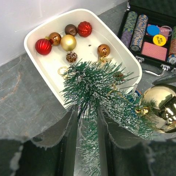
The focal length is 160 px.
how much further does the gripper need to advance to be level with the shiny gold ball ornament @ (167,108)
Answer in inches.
Approx. 0.3 in.
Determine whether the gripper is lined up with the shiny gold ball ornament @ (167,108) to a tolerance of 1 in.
No.
